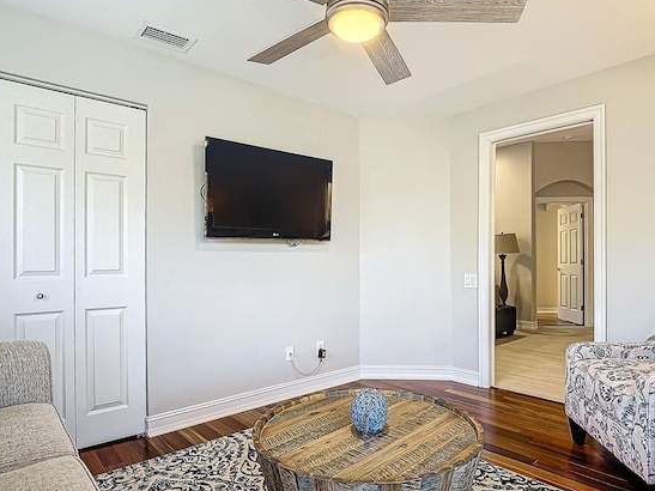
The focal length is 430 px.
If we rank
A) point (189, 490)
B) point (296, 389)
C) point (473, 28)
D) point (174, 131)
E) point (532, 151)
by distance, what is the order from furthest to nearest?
1. point (532, 151)
2. point (296, 389)
3. point (174, 131)
4. point (473, 28)
5. point (189, 490)

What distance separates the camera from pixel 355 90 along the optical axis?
11.3 feet

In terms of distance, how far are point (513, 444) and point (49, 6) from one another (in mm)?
3641

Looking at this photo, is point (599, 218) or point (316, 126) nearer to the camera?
point (599, 218)

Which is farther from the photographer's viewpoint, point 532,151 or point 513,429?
point 532,151

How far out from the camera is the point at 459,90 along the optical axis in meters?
3.40

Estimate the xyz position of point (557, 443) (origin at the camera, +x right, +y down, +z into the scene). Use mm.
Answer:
(1411, 1215, 2544)

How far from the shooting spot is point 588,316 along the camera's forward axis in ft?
22.8

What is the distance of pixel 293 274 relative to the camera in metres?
3.62

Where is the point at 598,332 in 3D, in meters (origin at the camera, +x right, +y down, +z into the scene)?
(1.96, 0.63, 3.00)

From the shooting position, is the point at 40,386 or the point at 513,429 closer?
the point at 40,386

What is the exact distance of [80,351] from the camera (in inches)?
103

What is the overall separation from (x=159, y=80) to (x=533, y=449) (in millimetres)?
3312

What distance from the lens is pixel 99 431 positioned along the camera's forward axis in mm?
2668

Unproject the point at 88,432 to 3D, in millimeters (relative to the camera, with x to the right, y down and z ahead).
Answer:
(-1431, 1125, 2630)

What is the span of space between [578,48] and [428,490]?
2.79 metres

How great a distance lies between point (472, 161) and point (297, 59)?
185 centimetres

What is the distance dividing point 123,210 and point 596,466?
10.3 ft

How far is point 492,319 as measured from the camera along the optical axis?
3719 millimetres

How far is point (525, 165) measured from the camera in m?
6.49

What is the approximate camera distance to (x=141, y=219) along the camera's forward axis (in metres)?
2.83

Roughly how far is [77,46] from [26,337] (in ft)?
5.61

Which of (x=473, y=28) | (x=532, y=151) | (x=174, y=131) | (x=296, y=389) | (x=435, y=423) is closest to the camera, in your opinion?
(x=435, y=423)
